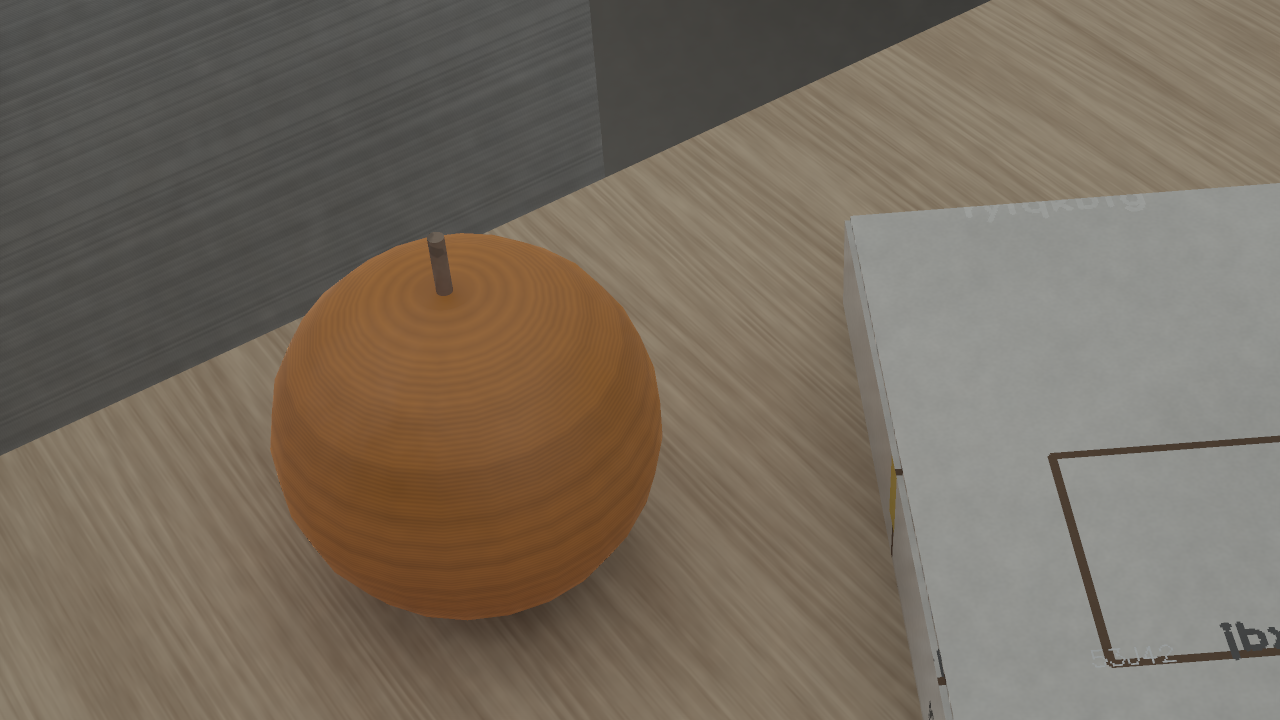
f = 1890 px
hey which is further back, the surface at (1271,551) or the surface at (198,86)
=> The surface at (198,86)
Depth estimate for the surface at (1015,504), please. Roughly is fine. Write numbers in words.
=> Two hundred eighty-eight millimetres
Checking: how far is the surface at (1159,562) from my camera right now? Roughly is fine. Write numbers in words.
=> Two hundred seventy-eight millimetres
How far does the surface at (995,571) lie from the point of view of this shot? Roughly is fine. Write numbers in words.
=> Two hundred seventy-nine millimetres
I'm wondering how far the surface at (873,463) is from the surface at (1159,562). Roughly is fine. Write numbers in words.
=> Sixty millimetres
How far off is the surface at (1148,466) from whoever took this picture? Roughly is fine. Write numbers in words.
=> Two hundred ninety-two millimetres
